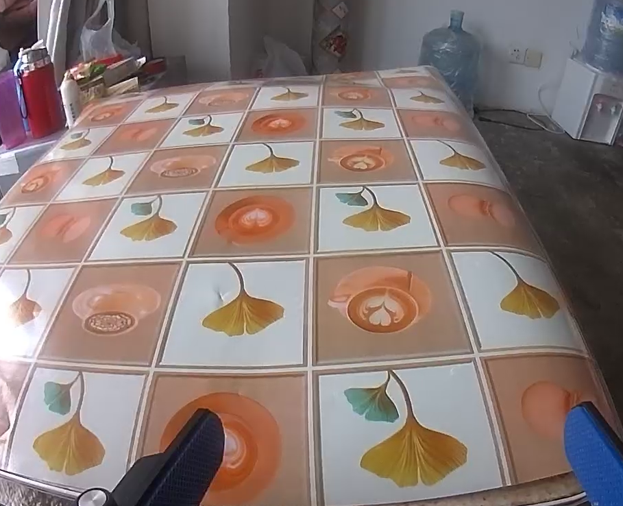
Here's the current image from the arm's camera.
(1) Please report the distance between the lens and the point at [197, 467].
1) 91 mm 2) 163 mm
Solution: 1
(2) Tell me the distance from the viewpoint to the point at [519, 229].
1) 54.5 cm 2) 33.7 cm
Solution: 2
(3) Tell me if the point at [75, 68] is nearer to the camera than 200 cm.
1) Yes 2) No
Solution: 1
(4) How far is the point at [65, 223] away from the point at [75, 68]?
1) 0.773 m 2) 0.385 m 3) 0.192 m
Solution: 1
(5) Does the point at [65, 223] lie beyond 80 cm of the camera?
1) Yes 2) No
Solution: 2
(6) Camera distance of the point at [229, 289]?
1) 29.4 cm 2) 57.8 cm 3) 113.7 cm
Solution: 1
